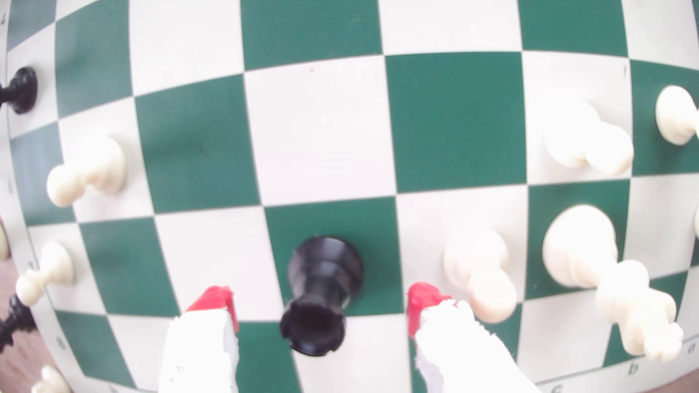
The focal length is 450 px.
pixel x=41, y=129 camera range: 5 inches
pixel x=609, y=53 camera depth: 4 inches
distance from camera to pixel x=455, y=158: 5 inches
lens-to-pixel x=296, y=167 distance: 5 inches
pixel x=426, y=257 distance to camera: 5 inches
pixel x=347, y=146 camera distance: 5 inches
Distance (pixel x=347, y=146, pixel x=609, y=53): 3 inches
